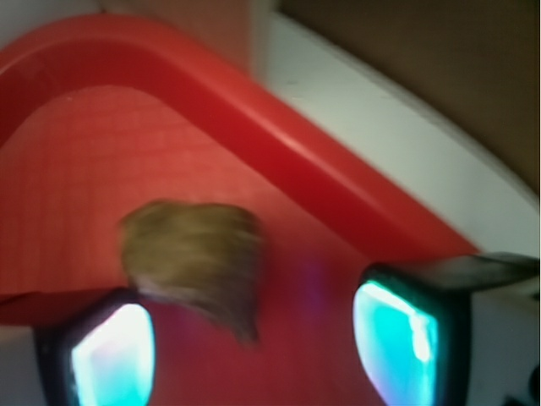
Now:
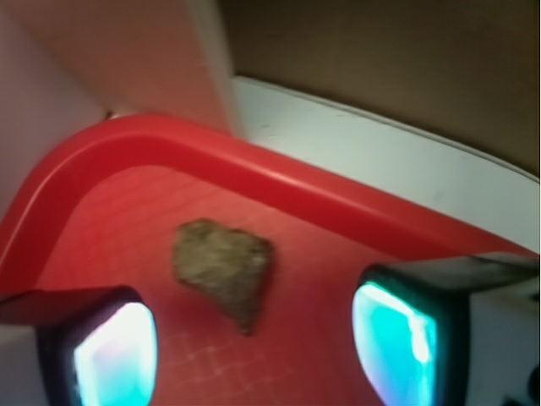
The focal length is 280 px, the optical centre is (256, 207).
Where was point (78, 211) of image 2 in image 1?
[29, 124]
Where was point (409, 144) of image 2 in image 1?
[455, 157]
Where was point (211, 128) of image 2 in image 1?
[226, 58]
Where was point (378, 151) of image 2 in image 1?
[418, 155]
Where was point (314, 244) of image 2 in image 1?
[313, 245]
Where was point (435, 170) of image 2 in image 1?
[475, 197]
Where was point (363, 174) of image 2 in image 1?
[393, 177]
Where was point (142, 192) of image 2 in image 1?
[114, 120]
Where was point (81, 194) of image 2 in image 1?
[39, 103]
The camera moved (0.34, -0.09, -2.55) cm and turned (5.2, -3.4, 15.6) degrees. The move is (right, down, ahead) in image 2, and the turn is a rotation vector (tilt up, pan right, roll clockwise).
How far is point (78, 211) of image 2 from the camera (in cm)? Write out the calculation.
Same point in image 1: (29, 124)
Lens distortion: too large to triangulate
Estimated depth ≈ 12.0 cm
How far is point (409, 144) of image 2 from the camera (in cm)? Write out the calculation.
Same point in image 1: (455, 157)
Lens distortion: too large to triangulate
Estimated depth ≈ 11.8 cm
